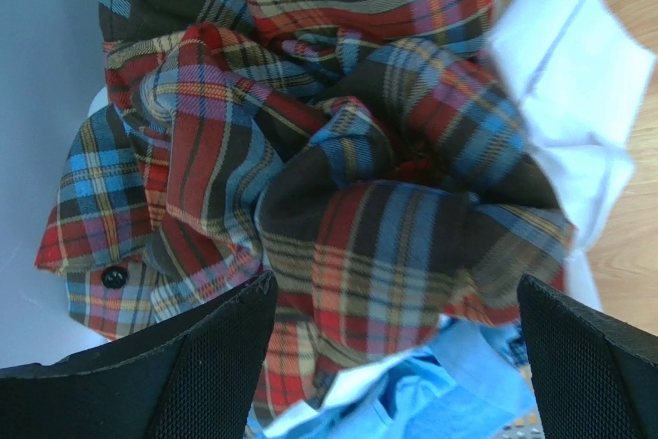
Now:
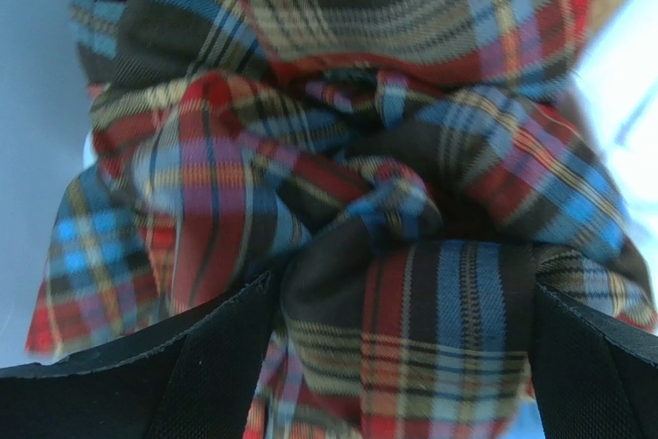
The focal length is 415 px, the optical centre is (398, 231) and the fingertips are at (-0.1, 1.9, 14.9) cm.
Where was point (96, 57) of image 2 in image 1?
[114, 16]
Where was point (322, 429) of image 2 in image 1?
[293, 321]
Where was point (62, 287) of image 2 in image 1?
[70, 209]
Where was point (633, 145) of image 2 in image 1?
[541, 95]
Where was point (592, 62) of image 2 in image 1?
[505, 30]
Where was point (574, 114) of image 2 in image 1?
[494, 71]
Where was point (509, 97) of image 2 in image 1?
[439, 48]
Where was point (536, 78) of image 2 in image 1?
[458, 35]
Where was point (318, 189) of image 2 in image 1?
[287, 120]
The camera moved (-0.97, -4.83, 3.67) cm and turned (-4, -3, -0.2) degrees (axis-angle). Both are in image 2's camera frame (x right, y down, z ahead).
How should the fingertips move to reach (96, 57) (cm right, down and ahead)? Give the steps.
Match in image 1: (114, 16)
Lens distortion: small
Without the rotation = (114, 16) rotated by (4, 3, 0.2) degrees = (135, -15)
Shift in y = -15 − 57 = -72 px
Pixels from centre = -15 − 231 = -246 px
Depth = (focal length × move down − pixels from centre × move ahead) / shift = (415 × (-4.83) − (-246) × 3.67) / (-72) = (-2004.45 − (-902.82)) / (-72) = -1101.63 / (-72) = 15.3 cm
Right of the camera ≈ -11.3 cm
Down from the camera ≈ -6.5 cm
From the fingertips = (right, down, depth) − fingertips = (-11.3, -6.5, 15.3) − (-0.1, 1.9, 14.9) = (-11.2, -8.4, 0.4) cm
Would the fingertips close on that exact spot? no
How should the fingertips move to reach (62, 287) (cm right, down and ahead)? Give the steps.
Match in image 1: (70, 209)
Lens distortion: small
Without the rotation = (70, 209) rotated by (4, 3, 0.2) degrees = (102, 180)
Shift in y = 180 − 287 = -107 px
Pixels from centre = 180 − 231 = -51 px
Depth = (focal length × move down − pixels from centre × move ahead) / shift = (415 × (-4.83) − (-51) × 3.67) / (-107) = (-2004.45 − (-187.17)) / (-107) = -1817.28 / (-107) = 17.0 cm
Right of the camera ≈ -14.0 cm
Down from the camera ≈ 2.3 cm
From the fingertips = (right, down, depth) − fingertips = (-14.0, 2.3, 17.0) − (-0.1, 1.9, 14.9) = (-13.9, 0.4, 2.1) cm
Would the fingertips close on that exact spot? no
